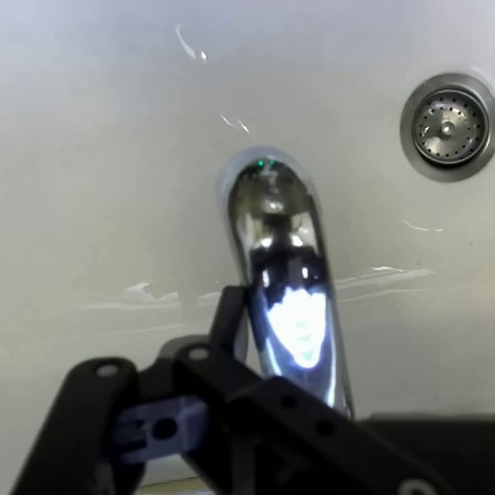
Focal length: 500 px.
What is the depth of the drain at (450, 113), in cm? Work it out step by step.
Real size ≈ 10.9 cm
Edge pixels: (450, 73), (450, 181)
Size in the image = 181 - 73 = 108 px
Depth = focal length * real size / size in the image = 500 * 10.9 / 108 = 50.5 cm
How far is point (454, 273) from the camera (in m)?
0.541
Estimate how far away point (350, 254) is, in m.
0.525
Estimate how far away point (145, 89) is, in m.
0.477
